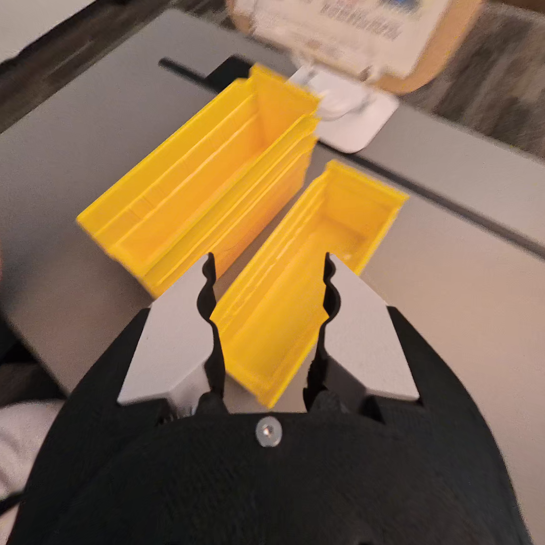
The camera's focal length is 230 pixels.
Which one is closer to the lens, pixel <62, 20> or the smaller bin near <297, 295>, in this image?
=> smaller bin near <297, 295>
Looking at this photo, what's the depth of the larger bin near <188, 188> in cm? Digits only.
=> 31.3
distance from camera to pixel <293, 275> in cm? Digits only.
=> 35.7
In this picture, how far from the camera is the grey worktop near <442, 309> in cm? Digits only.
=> 32.6
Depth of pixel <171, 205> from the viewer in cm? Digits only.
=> 30.6
